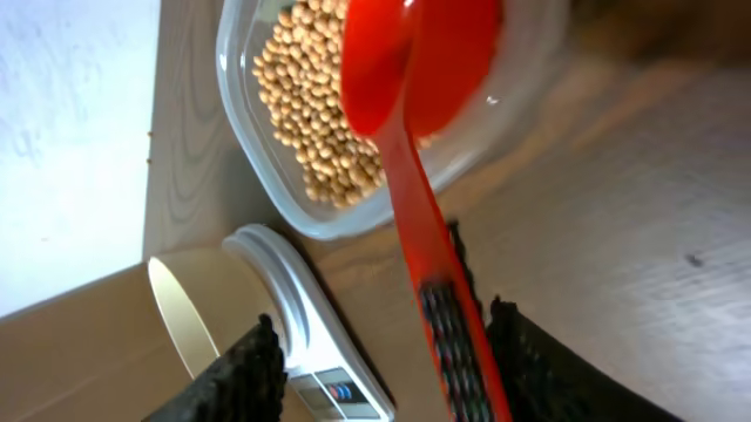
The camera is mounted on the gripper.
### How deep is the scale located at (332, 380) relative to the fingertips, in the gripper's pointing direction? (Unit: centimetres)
18.1 centimetres

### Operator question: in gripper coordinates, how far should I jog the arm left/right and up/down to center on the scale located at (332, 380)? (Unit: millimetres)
37 millimetres left and 218 millimetres down

